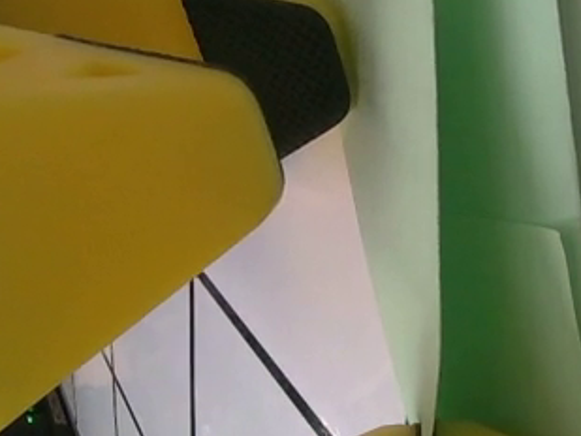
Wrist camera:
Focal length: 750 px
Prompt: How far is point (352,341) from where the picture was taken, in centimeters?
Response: 12.4 centimeters.

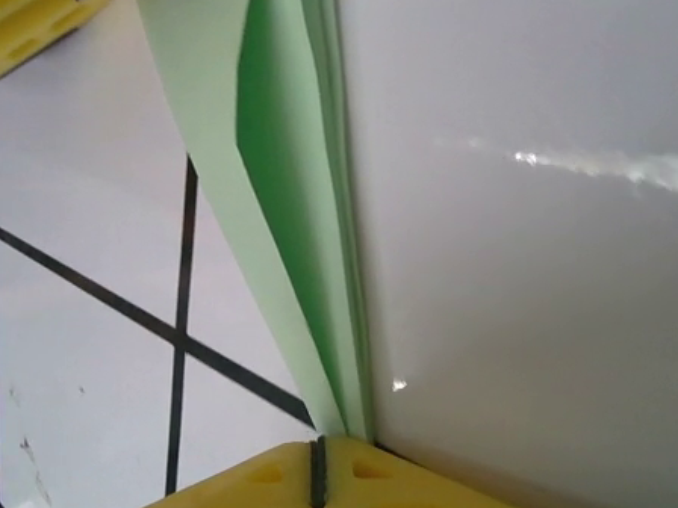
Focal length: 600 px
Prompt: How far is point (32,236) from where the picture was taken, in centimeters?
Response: 16.2 centimeters.

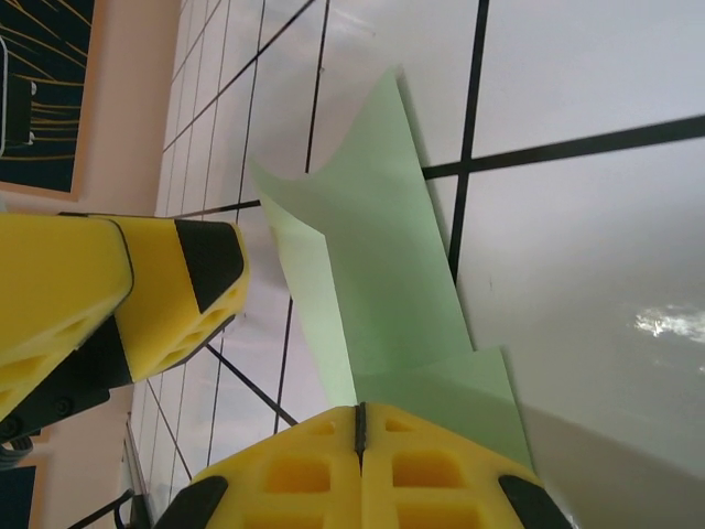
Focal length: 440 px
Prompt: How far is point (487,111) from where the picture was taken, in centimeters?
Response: 11.1 centimeters.

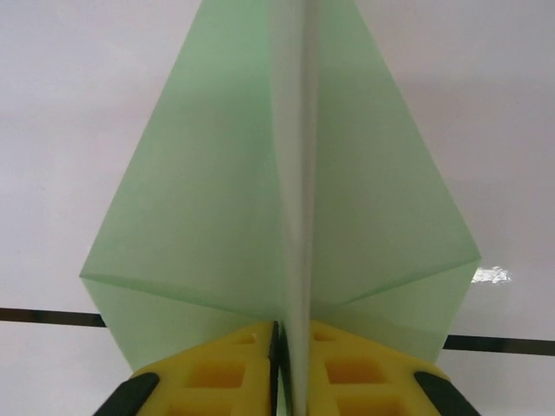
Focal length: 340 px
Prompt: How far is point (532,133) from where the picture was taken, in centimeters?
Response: 9.1 centimeters.

